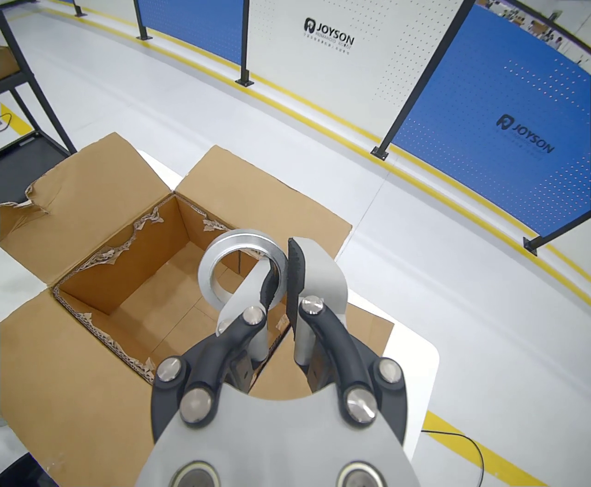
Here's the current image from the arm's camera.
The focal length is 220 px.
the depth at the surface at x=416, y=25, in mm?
1283 mm
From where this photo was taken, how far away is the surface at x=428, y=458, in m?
0.896 m
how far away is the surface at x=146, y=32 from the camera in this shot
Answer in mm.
2166 mm
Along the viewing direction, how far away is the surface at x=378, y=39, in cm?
144.0 cm
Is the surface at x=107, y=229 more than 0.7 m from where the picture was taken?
nope
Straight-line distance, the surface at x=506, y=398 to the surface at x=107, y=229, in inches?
70.1 in
